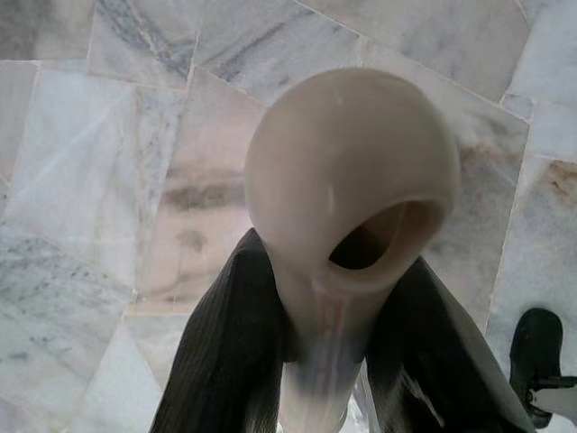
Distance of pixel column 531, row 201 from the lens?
approximately 0.651 metres
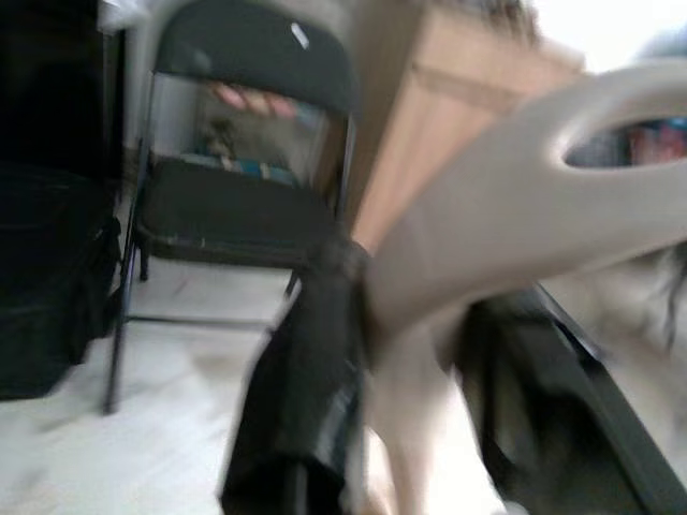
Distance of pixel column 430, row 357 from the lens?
approximately 0.077 metres
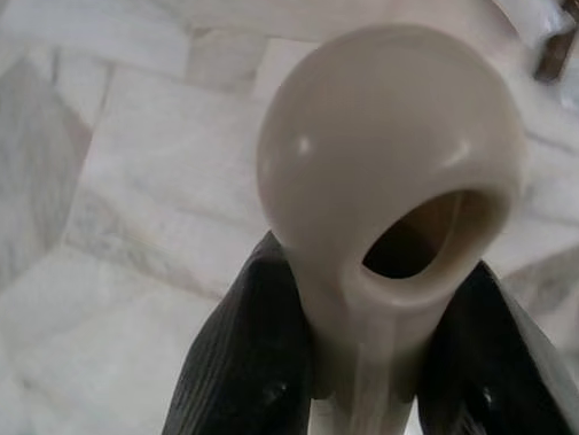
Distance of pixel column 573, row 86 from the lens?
approximately 0.610 metres
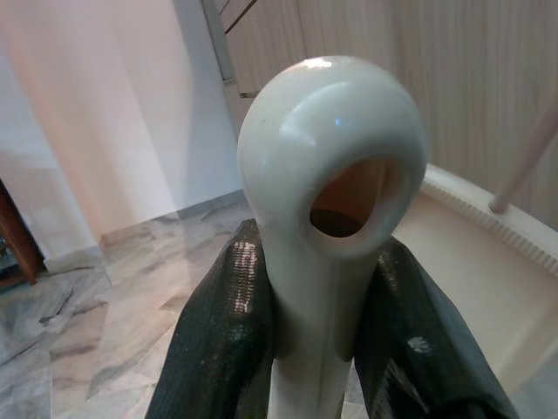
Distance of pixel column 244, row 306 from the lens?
approximately 0.062 metres
